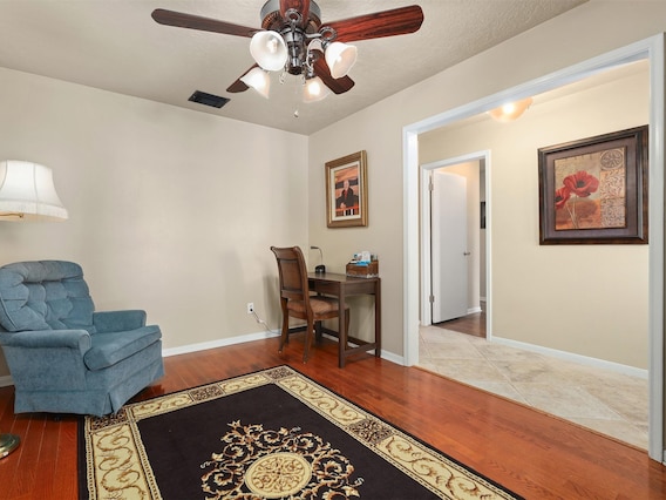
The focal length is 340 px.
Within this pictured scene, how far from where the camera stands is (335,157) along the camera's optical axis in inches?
154

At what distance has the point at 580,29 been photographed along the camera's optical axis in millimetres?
1988

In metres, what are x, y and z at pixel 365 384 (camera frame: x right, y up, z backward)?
(0.25, -1.05, -2.67)

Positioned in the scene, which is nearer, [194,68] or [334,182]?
[194,68]

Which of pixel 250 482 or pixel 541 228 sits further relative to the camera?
pixel 541 228

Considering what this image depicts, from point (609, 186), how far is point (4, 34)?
4709 mm

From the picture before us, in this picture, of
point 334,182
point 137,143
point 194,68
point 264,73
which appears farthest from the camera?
point 334,182

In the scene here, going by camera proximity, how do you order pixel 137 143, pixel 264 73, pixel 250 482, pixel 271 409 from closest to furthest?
1. pixel 250 482
2. pixel 264 73
3. pixel 271 409
4. pixel 137 143

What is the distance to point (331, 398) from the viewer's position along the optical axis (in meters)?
2.40

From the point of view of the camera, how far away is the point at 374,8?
2.01 meters

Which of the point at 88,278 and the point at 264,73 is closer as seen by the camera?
the point at 264,73

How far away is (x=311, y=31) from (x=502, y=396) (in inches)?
103

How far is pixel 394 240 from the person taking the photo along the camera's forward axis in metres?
3.20

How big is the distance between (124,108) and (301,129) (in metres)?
1.85

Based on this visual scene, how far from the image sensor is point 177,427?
202 centimetres

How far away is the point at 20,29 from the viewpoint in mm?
2167

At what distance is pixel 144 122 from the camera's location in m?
3.25

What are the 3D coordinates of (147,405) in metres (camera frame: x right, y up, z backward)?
(-1.27, -1.06, -2.31)

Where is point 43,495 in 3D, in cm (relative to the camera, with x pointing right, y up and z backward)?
(-126, -107, -147)

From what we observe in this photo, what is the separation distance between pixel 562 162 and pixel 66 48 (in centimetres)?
419

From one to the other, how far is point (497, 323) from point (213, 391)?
9.82 ft

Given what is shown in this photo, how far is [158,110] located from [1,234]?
1.67 metres

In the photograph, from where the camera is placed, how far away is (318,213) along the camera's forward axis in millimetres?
4263
